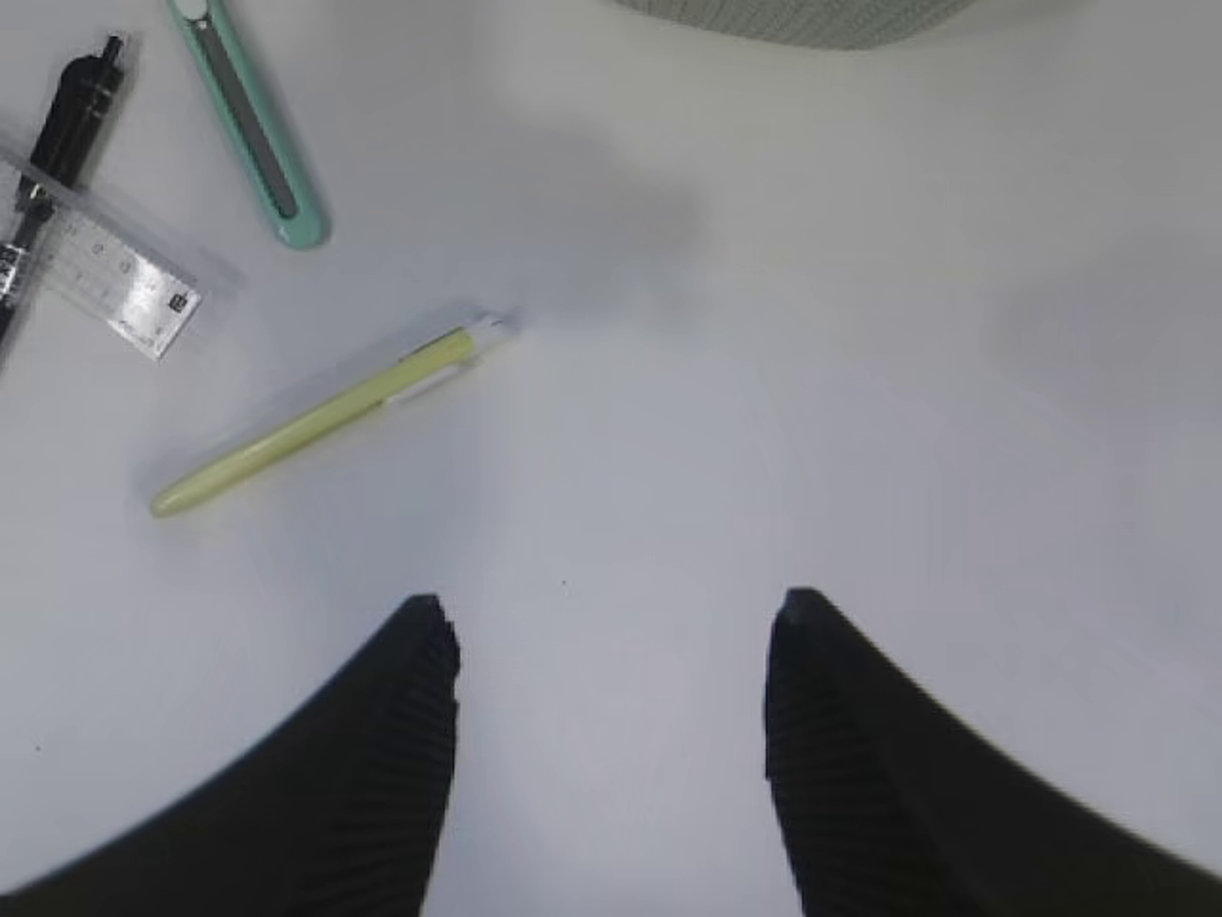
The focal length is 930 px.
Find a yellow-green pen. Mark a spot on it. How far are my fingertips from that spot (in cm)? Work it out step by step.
Where the fingertips would meet: pixel (606, 620), depth ~ 12.1 cm
Yellow-green pen: pixel (430, 363), depth ~ 30.6 cm
Ahead = object depth - fingertip depth = 30.6 - 12.1 = 18.5 cm
Right of the fingertips ~ -5.9 cm
Down from the fingertips ~ -4.5 cm
Distance = sqrt(ahead**2 + right**2 + down**2) = sqrt(18.5**2 + (-5.9)**2 + (-4.5)**2) = 19.9 cm
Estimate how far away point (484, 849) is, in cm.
32.4
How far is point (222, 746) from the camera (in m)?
0.317
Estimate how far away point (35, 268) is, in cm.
30.6
